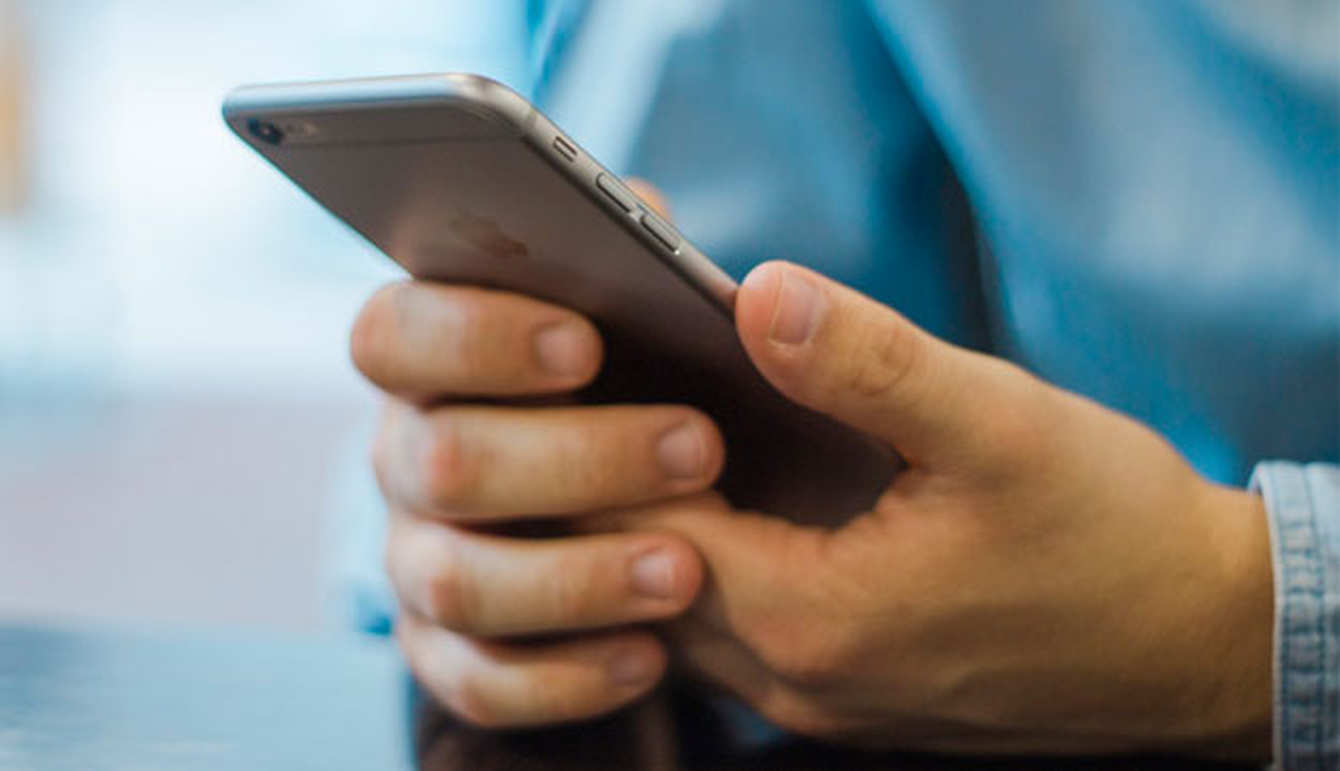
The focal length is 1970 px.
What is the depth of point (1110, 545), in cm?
32.7
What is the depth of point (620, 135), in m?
0.449
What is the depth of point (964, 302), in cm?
45.3
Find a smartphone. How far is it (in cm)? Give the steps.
Position in the image: (565, 253)
Endpoints: (251, 86), (879, 490)
Apparent size = sqrt((879 - 251)**2 + (490 - 86)**2) = 747 px
Actual size ~ 11.5 cm
Depth = focal length * actual size / apparent size = 1970 * 11.5 / 747 = 30.3 cm
